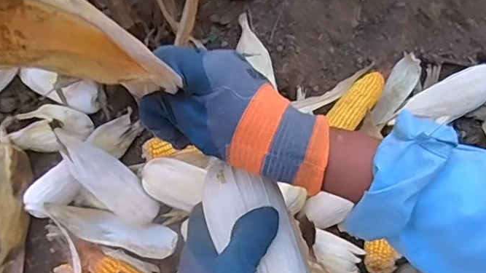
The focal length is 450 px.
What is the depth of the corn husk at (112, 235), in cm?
70.7
